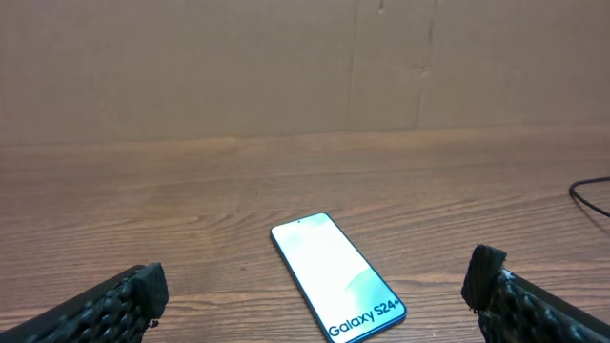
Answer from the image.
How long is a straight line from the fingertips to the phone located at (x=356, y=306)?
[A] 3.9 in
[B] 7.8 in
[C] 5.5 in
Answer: B
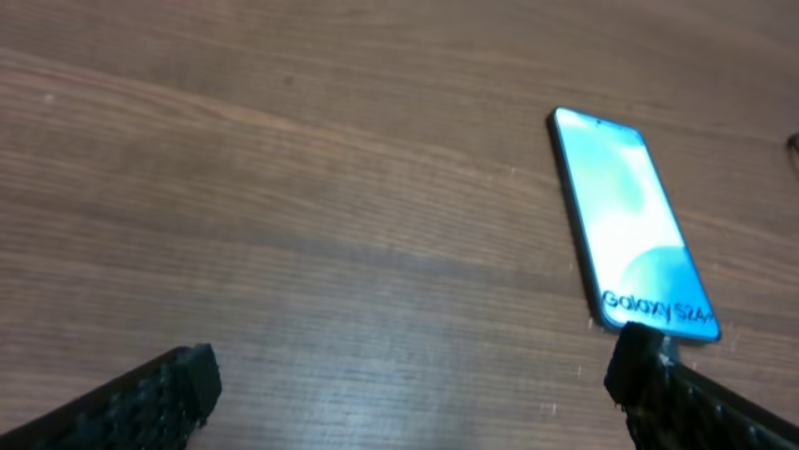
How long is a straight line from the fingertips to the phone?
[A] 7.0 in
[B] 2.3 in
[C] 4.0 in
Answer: A
